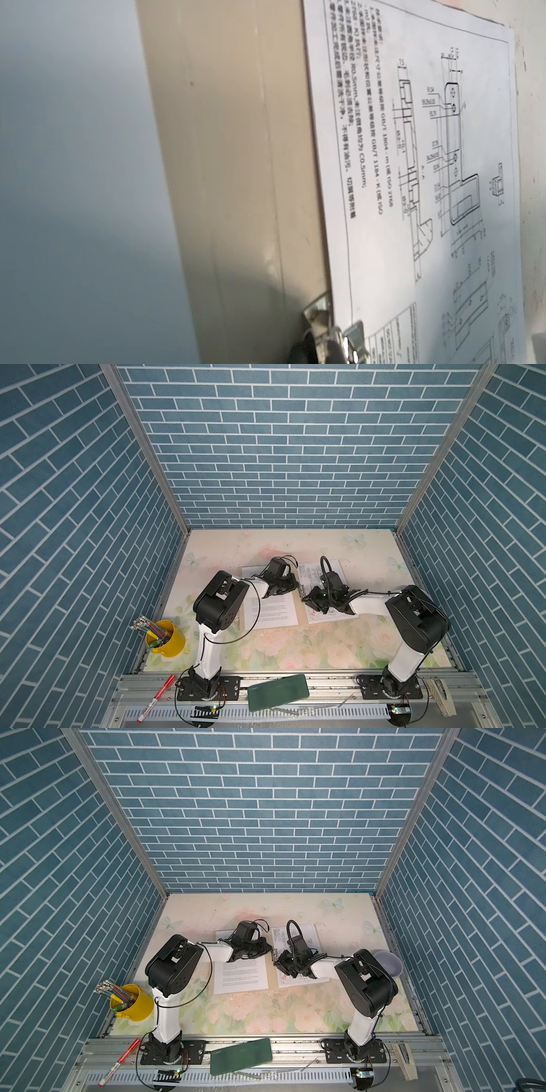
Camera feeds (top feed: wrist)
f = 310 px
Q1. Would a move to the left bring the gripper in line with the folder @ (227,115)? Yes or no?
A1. yes

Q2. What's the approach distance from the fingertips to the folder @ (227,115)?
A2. 1.6 cm

